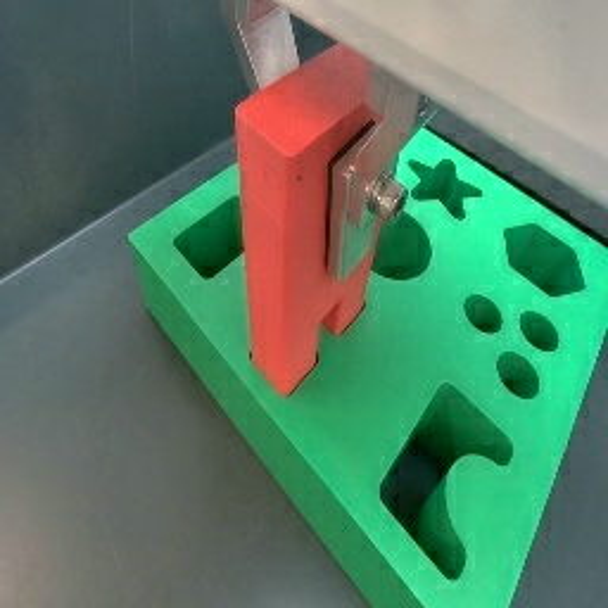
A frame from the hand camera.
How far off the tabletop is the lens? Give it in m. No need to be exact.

roughly 0.20 m

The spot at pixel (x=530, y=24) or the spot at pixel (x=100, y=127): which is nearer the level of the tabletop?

the spot at pixel (x=100, y=127)

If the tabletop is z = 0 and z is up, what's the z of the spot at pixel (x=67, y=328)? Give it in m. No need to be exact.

roughly 0.00 m

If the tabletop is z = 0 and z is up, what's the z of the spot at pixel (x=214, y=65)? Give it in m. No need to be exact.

roughly 0.05 m

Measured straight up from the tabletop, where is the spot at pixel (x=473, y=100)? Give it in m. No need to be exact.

roughly 0.17 m

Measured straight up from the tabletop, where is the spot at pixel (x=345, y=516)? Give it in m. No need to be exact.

roughly 0.05 m

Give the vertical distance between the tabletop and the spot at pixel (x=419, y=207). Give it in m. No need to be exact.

roughly 0.05 m

